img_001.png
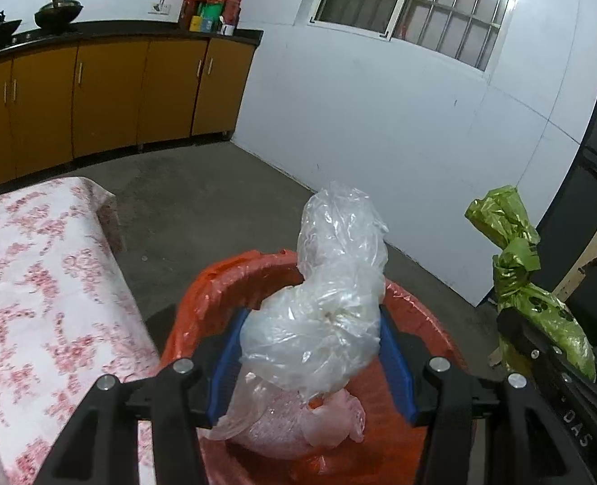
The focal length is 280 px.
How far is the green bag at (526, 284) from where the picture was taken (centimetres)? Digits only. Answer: 12.8
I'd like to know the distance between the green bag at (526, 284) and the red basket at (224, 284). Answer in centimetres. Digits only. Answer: 23.7
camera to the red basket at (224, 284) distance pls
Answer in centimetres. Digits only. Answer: 24.0
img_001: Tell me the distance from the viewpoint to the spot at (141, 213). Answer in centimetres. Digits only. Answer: 105.9
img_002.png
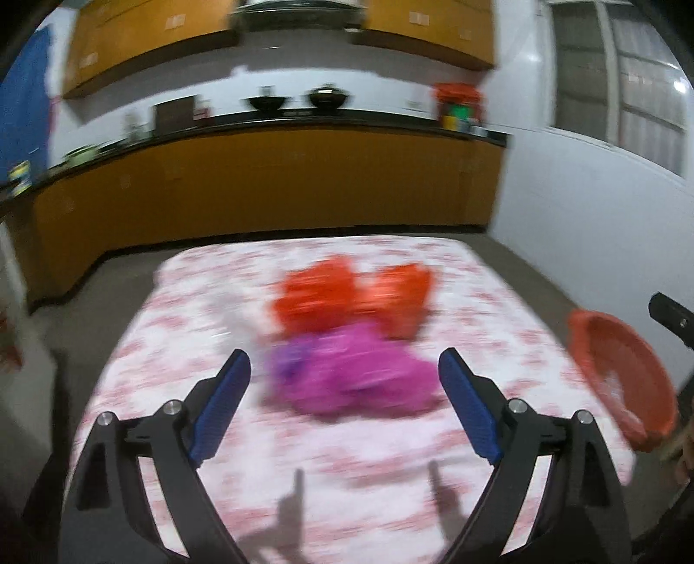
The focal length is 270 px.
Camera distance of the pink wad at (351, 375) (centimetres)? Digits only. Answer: 18.3
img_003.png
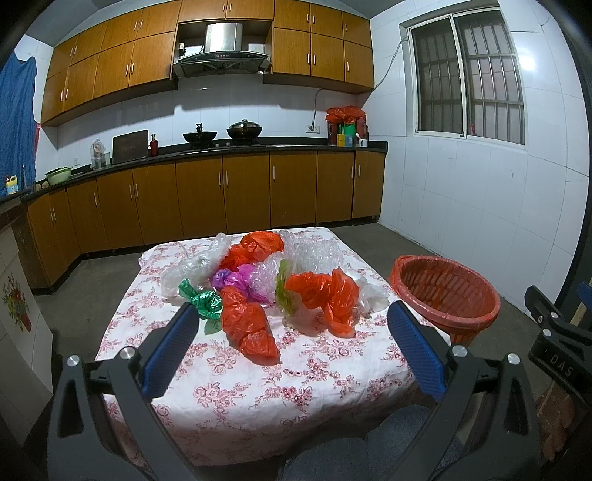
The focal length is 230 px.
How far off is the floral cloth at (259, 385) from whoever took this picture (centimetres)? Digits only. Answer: 23.6
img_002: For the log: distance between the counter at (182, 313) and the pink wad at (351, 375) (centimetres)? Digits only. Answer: 24.1
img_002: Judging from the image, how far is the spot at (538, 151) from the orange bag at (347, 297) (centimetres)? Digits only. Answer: 190.6
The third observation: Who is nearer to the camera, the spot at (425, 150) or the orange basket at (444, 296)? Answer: orange basket at (444, 296)
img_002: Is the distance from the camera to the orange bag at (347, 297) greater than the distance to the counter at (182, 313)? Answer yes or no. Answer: no
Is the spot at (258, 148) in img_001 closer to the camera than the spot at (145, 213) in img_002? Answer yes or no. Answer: no
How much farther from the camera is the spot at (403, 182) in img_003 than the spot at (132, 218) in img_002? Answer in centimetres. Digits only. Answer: 55.8
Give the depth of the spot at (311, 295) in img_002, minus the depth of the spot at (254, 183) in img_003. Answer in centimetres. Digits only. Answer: -153.6
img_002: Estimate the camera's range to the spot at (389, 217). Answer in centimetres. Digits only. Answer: 174.5
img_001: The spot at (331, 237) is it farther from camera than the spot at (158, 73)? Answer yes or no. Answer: no
